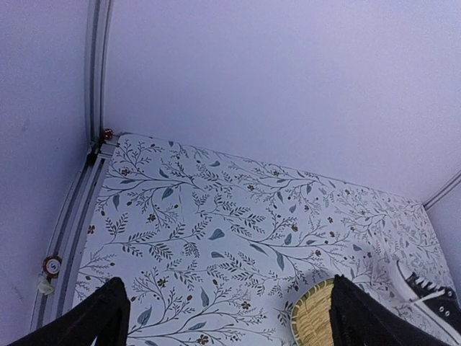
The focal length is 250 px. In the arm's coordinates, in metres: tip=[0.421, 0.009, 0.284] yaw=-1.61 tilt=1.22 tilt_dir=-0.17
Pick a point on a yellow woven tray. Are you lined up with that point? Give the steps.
Yellow woven tray: at (311, 326)
Going straight down, the gripper lands at: (161, 332)
Offset right in the image: about 0.250 m
Offset up in the image: about 0.015 m
Image right, in the arm's axes = (cos(yaw), sin(yaw)) = (cos(-1.61), sin(-1.61)) = (-0.039, -0.999)
Image up, in the arm's axes = (-sin(yaw), cos(yaw)) = (0.999, -0.039)
Move = offset right * image right + offset up * image up = 0.250 * (-0.039, -0.999) + 0.015 * (0.999, -0.039) = (0.005, -0.250) m
New position = tip + move = (0.421, 0.009) + (0.005, -0.250) = (0.426, -0.241) m
Distance to move = sqrt(0.005^2 + (-0.250)^2) = 0.250 m
Lined up (within 0.02 m)? 0.250 >= 0.02, so no
